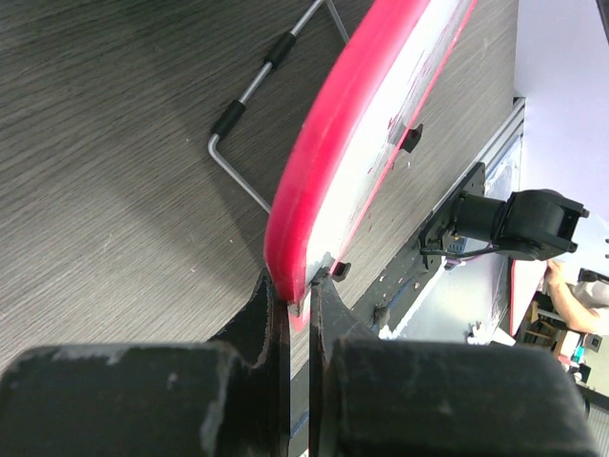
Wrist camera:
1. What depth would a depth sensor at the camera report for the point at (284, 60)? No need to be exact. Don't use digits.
Twenty-six centimetres.
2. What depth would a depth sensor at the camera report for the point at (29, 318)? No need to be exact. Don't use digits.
Nineteen centimetres.
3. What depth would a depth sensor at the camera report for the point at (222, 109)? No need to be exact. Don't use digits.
Twenty-four centimetres.
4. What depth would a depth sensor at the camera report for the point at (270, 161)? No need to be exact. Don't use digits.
Twenty-eight centimetres.
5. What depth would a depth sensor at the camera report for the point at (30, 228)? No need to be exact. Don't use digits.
Eighteen centimetres.
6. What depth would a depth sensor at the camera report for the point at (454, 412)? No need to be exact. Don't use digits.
Three centimetres.
